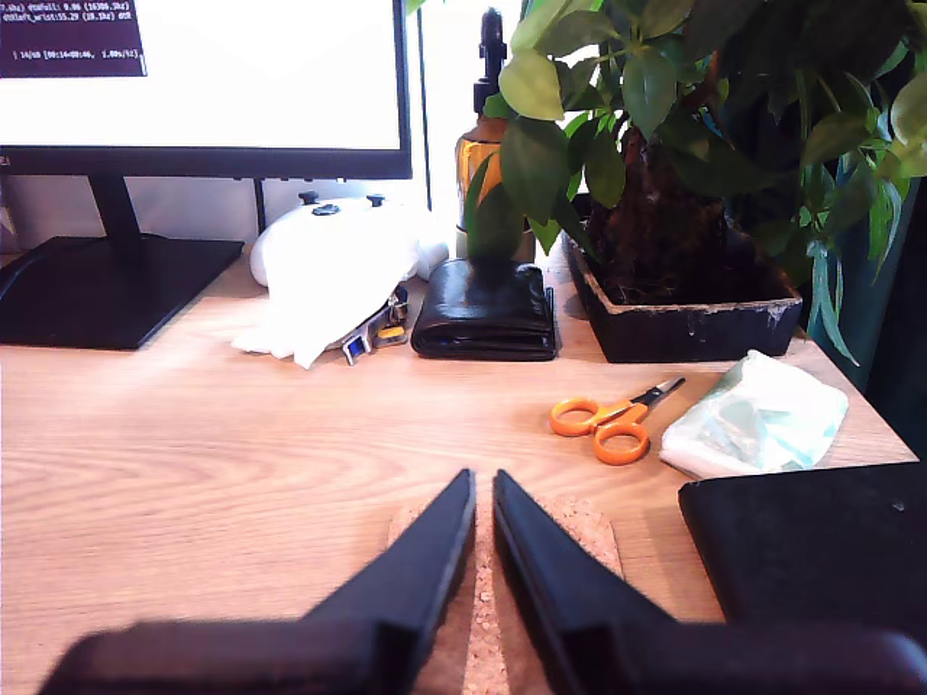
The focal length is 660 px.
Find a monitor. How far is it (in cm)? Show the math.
Position in the image: (120, 87)
Edges: (19, 174), (410, 174)
Apparent size = 410 - 19 = 391 px
Physical size ~ 25.6 cm
Distance from the camera = focal length * physical size / apparent size = 660 * 25.6 / 391 = 43.2 cm
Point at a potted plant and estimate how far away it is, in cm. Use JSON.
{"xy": [729, 116], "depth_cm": 38.5}
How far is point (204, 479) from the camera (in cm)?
33.3
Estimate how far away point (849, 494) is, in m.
0.277
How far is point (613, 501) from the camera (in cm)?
31.5
